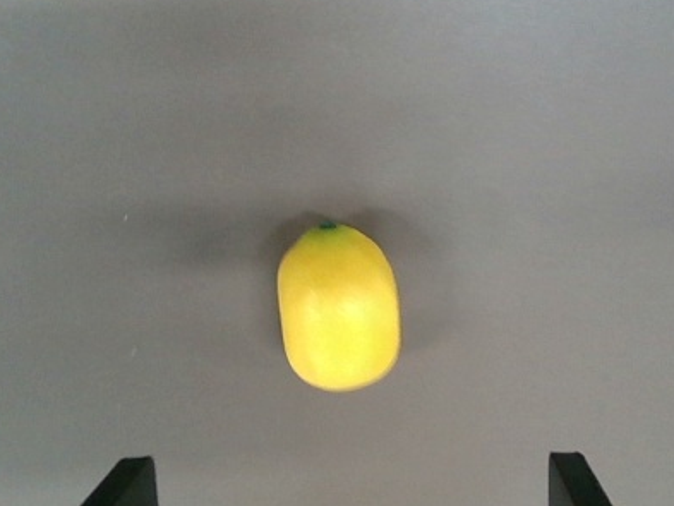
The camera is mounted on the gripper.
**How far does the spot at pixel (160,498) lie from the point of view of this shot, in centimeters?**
44 centimeters.

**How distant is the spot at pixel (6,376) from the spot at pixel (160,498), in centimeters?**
12 centimeters.

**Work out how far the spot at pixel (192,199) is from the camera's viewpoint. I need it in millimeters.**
360 millimeters.

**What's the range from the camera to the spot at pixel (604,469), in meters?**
0.42 meters.

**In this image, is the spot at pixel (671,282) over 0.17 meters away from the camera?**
Yes.

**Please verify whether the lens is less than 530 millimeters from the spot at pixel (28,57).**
Yes.

